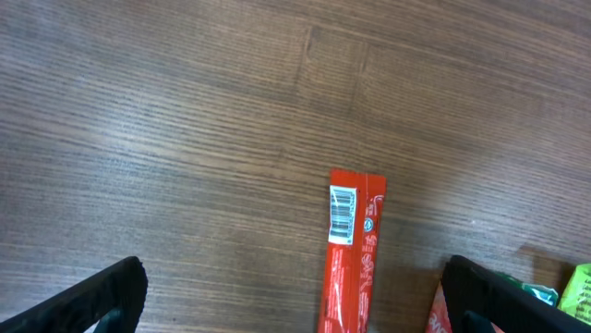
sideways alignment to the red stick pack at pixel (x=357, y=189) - 4cm right
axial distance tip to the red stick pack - 8cm
